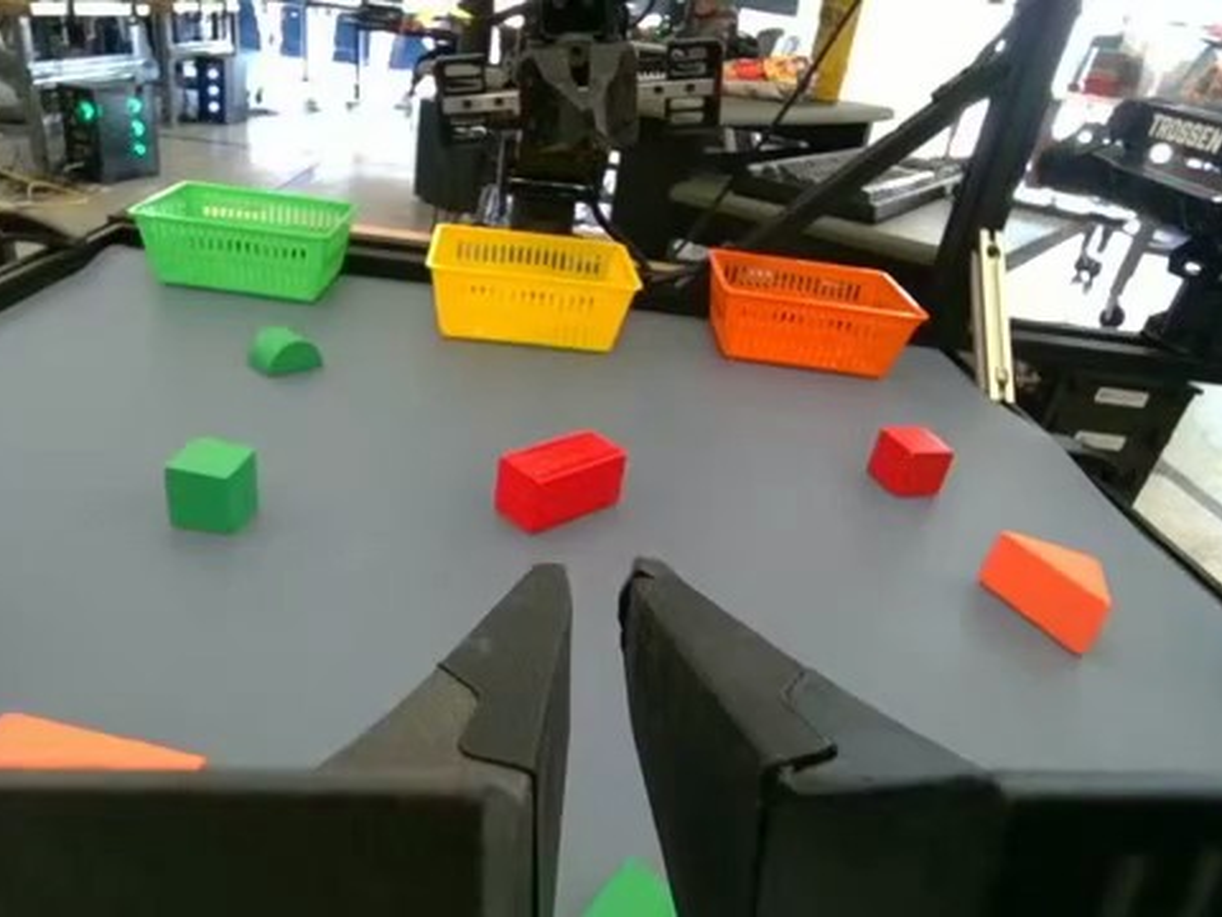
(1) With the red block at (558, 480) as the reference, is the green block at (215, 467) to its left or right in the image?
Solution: Left
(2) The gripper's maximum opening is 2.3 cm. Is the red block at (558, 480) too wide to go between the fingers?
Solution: Yes
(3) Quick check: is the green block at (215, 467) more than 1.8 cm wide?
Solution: Yes
